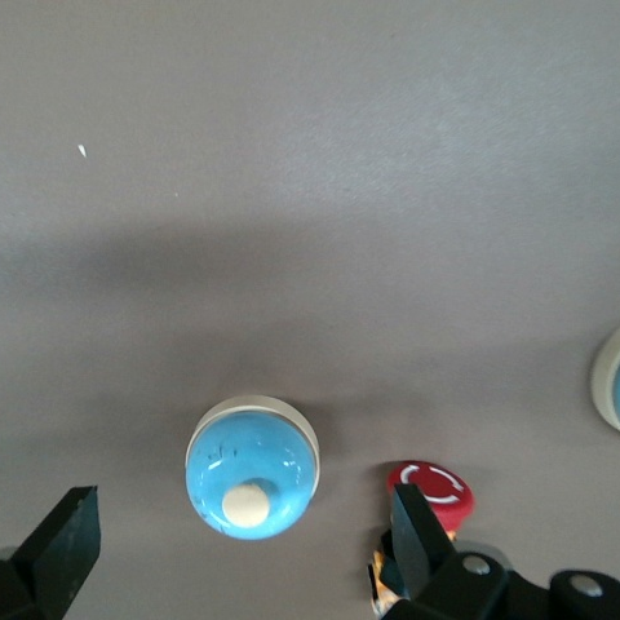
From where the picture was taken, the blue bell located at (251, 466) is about 20.9 centimetres away.
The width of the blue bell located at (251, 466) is 6.0 centimetres.
